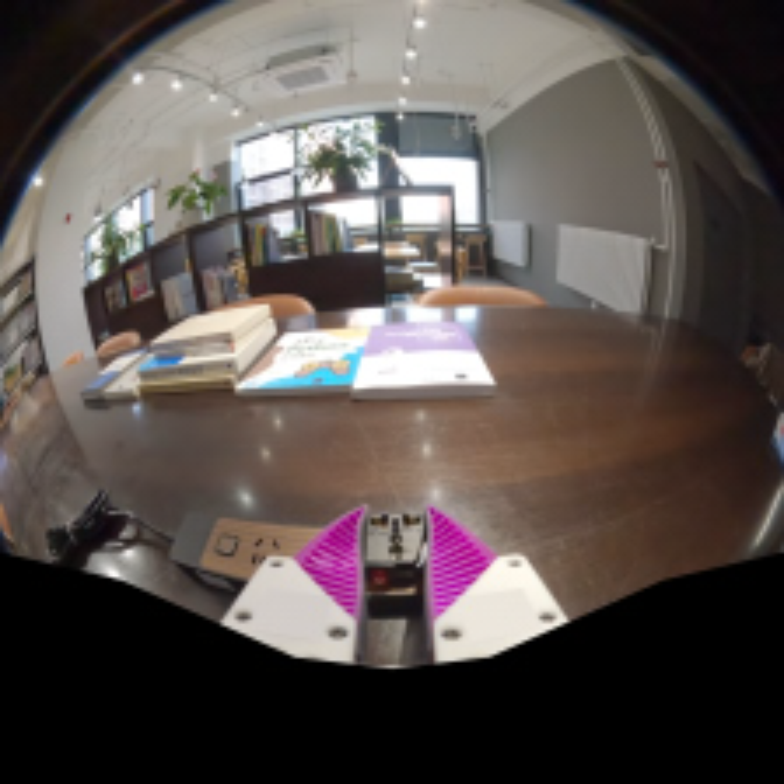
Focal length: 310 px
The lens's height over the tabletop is 0.218m.
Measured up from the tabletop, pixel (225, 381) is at 0.015m.
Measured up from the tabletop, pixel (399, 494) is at 0.000m.
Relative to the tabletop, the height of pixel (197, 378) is 0.021m.
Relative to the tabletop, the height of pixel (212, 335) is 0.083m.
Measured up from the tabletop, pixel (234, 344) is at 0.063m.
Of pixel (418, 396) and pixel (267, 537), pixel (418, 396) is lower.
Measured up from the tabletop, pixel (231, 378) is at 0.019m.
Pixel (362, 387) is 0.017m above the tabletop.
